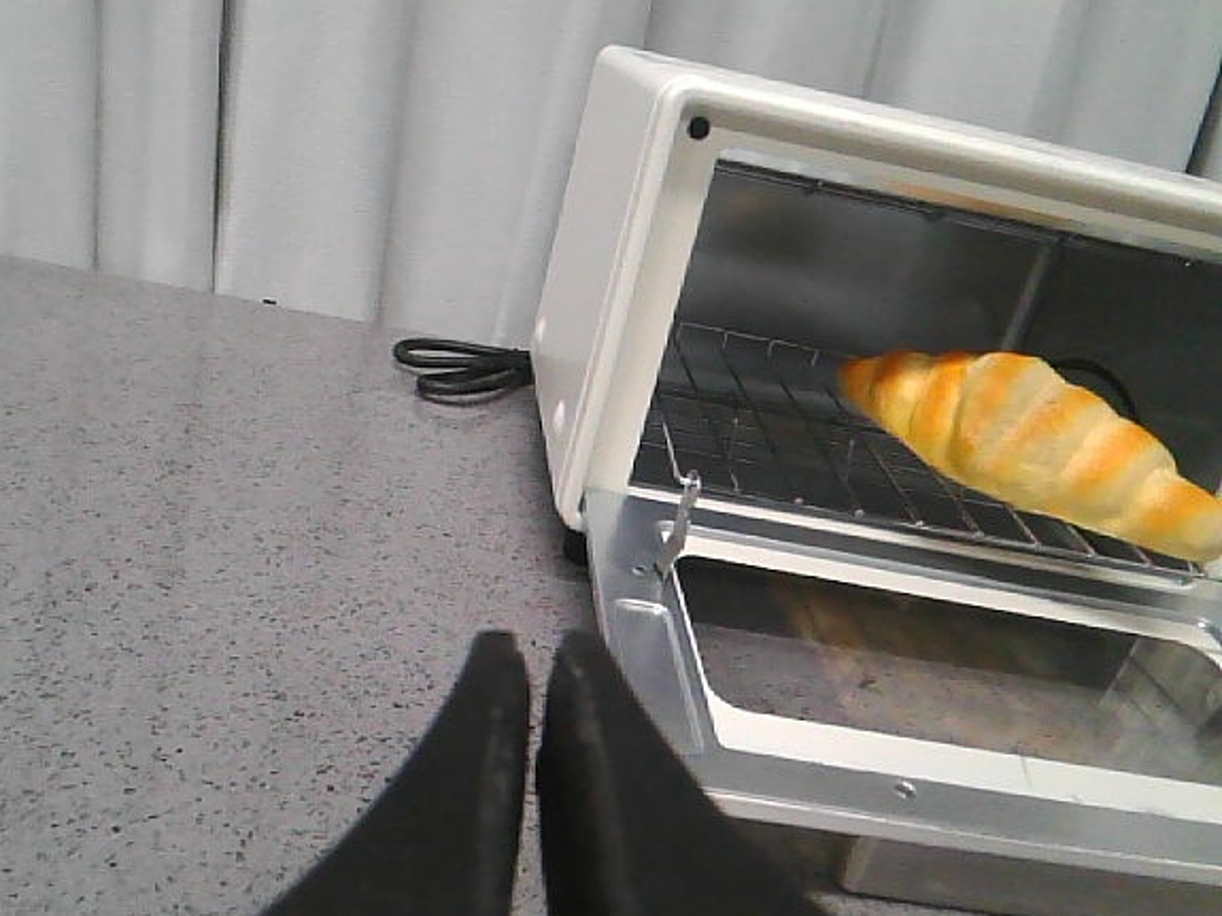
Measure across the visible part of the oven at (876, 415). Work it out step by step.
Actual size ≈ 25.4 cm
Endpoints: (876, 107), (876, 893)
Apparent size = 893 - 107 = 786 px
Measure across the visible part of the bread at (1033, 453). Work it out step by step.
Actual size ≈ 5.4 cm
Endpoints: (1012, 505), (1064, 381)
Apparent size = sqrt((1064 - 1012)^2 + (505 - 381)^2) = 134 px
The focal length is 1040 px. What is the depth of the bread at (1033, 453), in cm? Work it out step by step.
Distance from the camera = focal length * actual size / apparent size = 1040 * 5.4 / 134 = 41.9 cm
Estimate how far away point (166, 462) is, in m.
0.462
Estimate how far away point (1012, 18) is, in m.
0.648
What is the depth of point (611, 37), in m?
0.636
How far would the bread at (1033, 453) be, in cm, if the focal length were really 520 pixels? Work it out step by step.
Distance from the camera = focal length * actual size / apparent size = 520 * 5.4 / 134 = 21.0 cm
